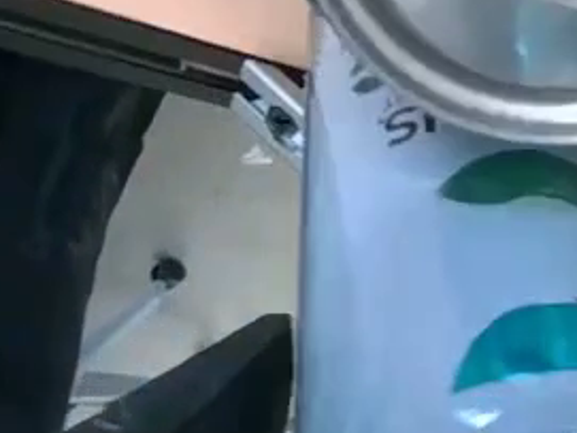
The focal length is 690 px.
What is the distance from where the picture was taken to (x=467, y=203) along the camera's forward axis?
0.083 m

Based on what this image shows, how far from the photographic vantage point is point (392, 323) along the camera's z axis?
0.079m

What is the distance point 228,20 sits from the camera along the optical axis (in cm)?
19.9

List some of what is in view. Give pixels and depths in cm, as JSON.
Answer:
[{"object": "pale can", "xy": [520, 363], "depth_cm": 6.9}]

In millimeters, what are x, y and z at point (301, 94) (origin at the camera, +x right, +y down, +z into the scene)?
(5, -35, 208)

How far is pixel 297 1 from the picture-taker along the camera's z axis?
0.634 feet

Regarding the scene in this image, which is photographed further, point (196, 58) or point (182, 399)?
point (196, 58)

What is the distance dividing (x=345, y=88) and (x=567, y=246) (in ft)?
0.152

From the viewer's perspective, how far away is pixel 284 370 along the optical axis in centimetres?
10.1

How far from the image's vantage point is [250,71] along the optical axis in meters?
0.208

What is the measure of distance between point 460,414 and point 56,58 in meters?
0.176

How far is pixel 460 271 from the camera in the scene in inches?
3.06

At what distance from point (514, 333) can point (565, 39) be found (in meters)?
0.031

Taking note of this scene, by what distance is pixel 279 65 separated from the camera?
0.686ft

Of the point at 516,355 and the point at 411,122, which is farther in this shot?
the point at 411,122

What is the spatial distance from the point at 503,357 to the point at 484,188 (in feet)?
0.075

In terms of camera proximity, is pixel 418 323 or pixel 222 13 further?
pixel 222 13

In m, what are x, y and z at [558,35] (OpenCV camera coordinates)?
(0.025, -0.017, 0.060)
